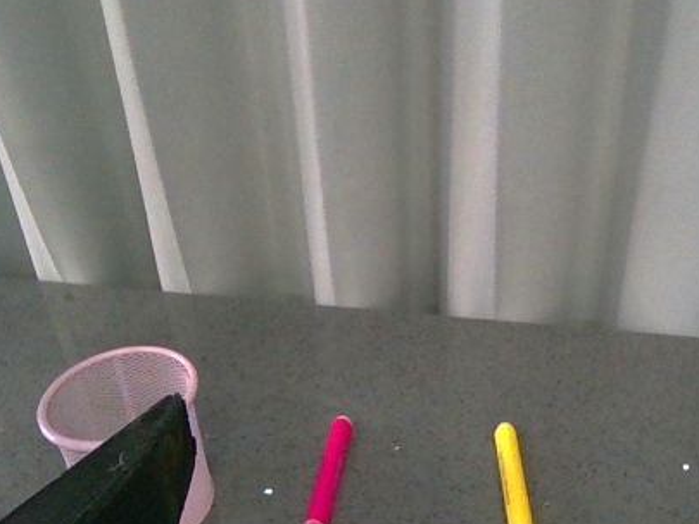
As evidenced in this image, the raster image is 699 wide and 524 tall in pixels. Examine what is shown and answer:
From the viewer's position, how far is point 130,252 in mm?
766

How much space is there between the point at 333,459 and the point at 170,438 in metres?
0.408

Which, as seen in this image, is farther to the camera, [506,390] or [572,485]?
[506,390]

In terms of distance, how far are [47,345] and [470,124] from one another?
1.413 ft

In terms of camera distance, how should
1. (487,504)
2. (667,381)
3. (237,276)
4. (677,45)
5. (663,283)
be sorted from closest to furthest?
1. (487,504)
2. (677,45)
3. (667,381)
4. (663,283)
5. (237,276)

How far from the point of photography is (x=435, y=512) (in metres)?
0.448

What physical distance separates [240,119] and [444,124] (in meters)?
0.196

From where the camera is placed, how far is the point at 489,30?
50.8 centimetres

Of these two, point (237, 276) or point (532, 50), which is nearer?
point (532, 50)

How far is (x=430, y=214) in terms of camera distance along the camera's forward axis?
0.652 meters

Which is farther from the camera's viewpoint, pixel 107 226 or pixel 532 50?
pixel 107 226

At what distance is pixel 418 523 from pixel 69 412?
0.751ft

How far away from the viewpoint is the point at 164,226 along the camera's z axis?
67.9 centimetres

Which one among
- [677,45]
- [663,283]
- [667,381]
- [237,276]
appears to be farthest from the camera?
[237,276]

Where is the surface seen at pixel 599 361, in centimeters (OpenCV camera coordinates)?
(21.5, 8.6, 57.5)

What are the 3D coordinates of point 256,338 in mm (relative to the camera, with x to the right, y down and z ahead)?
(-85, 71, 642)

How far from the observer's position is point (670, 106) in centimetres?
51.5

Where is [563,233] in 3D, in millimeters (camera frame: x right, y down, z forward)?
(192, -26, 605)

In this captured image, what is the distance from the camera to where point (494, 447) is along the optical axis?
49.6 cm

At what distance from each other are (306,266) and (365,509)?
11.87 inches

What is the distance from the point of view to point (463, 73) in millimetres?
543

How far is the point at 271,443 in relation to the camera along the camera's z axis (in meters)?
0.519

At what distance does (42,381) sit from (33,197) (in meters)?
0.197
